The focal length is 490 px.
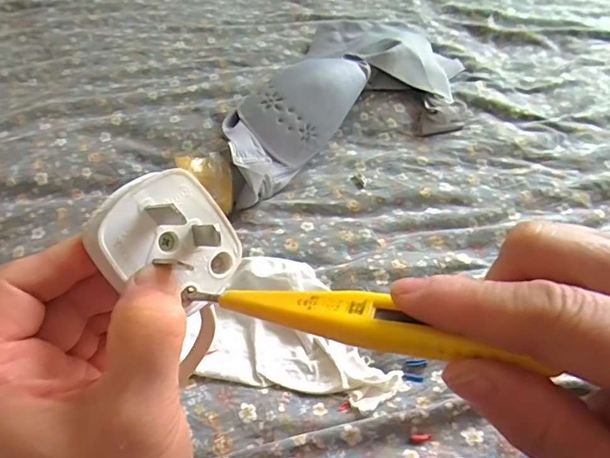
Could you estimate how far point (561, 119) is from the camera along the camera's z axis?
52.2cm

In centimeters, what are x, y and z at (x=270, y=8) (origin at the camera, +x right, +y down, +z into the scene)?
(-5.5, -34.7, 76.4)

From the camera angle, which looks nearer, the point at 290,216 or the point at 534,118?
the point at 290,216

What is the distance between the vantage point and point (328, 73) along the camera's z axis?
0.483m

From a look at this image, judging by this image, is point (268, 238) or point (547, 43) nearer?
point (268, 238)

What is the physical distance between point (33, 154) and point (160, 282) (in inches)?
15.56

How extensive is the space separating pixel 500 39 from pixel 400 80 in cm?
23.0

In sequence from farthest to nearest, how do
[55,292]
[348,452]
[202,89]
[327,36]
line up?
[327,36] > [202,89] > [348,452] > [55,292]

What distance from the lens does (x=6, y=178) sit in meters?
0.457

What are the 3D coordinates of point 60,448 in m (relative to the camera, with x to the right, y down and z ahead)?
(-0.073, 0.065, 0.144)

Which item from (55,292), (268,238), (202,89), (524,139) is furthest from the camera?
(202,89)

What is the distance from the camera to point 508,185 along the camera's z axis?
0.464 m

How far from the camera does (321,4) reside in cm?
74.9

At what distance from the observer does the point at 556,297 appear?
0.421ft

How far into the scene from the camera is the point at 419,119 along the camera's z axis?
52.8 cm

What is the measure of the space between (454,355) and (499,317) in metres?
0.020

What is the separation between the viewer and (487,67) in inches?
24.03

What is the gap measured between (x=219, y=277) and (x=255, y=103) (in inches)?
12.14

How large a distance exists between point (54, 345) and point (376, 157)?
371mm

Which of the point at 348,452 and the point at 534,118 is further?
the point at 534,118

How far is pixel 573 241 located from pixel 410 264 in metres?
0.262

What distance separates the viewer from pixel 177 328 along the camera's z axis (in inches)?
6.02

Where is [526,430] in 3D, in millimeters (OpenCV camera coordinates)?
(62, 56, 135)
